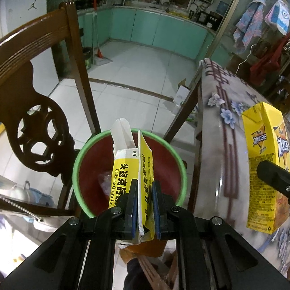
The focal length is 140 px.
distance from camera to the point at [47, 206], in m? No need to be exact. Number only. 0.32
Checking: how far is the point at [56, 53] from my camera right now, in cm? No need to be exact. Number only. 101
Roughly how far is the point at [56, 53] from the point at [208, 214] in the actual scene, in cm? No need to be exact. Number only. 176
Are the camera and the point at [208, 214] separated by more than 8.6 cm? yes
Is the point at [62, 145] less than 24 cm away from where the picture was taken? no
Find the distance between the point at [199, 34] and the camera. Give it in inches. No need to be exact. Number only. 61
